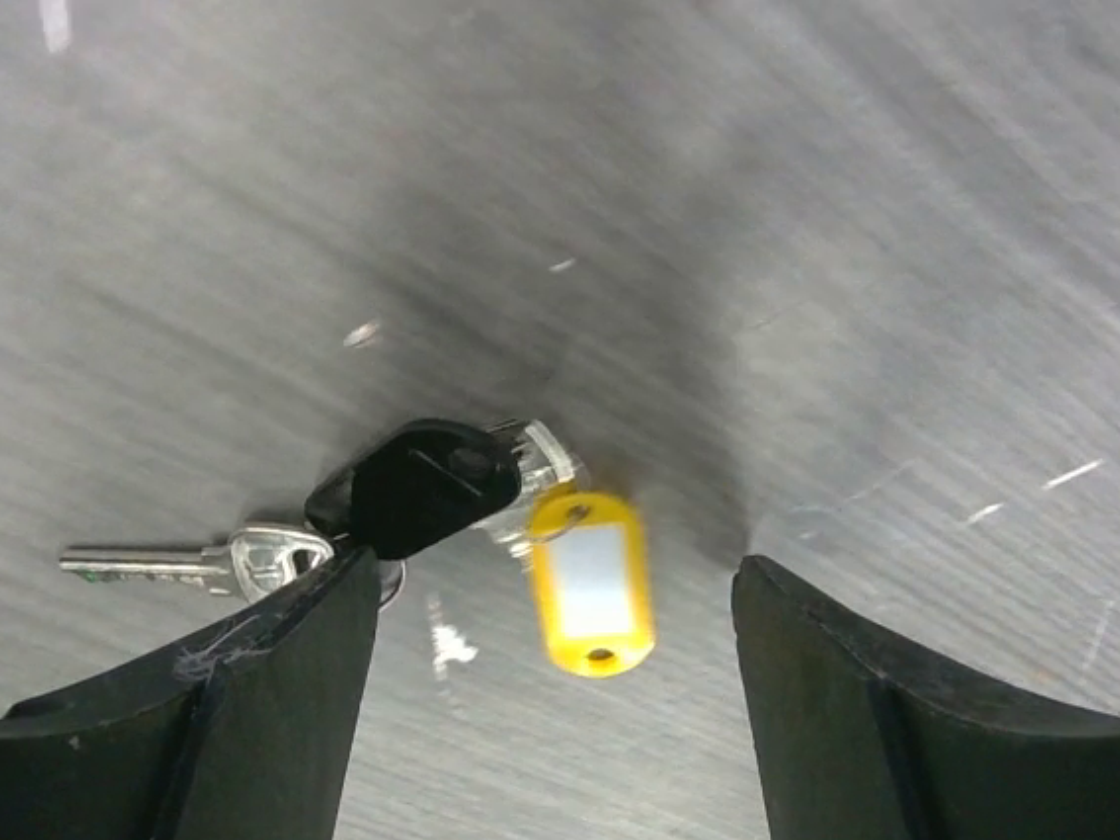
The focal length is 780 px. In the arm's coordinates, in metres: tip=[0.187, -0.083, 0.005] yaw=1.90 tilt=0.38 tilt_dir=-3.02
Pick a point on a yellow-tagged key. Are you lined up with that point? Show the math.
Yellow-tagged key: at (589, 582)
Going straight down, the gripper lands at: (554, 565)
Offset right in the image ≈ 0.006 m
Offset up in the image ≈ -0.003 m
Image right, in the arm's axes = (cos(yaw), sin(yaw)) = (cos(1.90), sin(1.90)) = (-0.323, 0.946)
Image up, in the arm's axes = (-sin(yaw), cos(yaw)) = (-0.946, -0.323)
Move = offset right × image right + offset up × image up = 0.006 × (-0.323, 0.946) + (-0.003) × (-0.946, -0.323) = (0.001, 0.007) m
Goal = tip + move = (0.187, -0.083) + (0.001, 0.007) = (0.188, -0.076) m
Length of the move = √(0.001² + 0.007²) = 0.007 m
Lined up (within 0.02 m)? 0.007 < 0.02, so yes
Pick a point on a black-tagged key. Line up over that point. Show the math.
Black-tagged key: at (423, 481)
Going straight down, the gripper lands at: (554, 565)
Offset right in the image ≈ -0.023 m
Offset up in the image ≈ 0.019 m
Image right, in the arm's axes = (cos(yaw), sin(yaw)) = (cos(1.90), sin(1.90)) = (-0.323, 0.946)
Image up, in the arm's axes = (-sin(yaw), cos(yaw)) = (-0.946, -0.323)
Move = offset right × image right + offset up × image up = -0.023 × (-0.323, 0.946) + 0.019 × (-0.946, -0.323) = (-0.011, -0.028) m
Goal = tip + move = (0.187, -0.083) + (-0.011, -0.028) = (0.176, -0.111) m
Length of the move = √((-0.011)² + (-0.028)²) = 0.030 m
Already lined up (within 0.02 m)? 0.030 ≥ 0.02, so no
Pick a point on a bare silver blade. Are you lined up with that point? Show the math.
Bare silver blade: at (160, 566)
Going straight down, the gripper lands at: (554, 565)
Offset right in the image ≈ -0.075 m
Offset up in the image ≈ 0.000 m
Image right, in the arm's axes = (cos(yaw), sin(yaw)) = (cos(1.90), sin(1.90)) = (-0.323, 0.946)
Image up, in the arm's axes = (-sin(yaw), cos(yaw)) = (-0.946, -0.323)
Move = offset right × image right + offset up × image up = -0.075 × (-0.323, 0.946) + 0.000 × (-0.946, -0.323) = (0.024, -0.071) m
Goal = tip + move = (0.187, -0.083) + (0.024, -0.071) = (0.211, -0.154) m
Length of the move = √(0.024² + (-0.071)²) = 0.075 m
Lined up (within 0.02 m)? 0.075 ≥ 0.02, so no
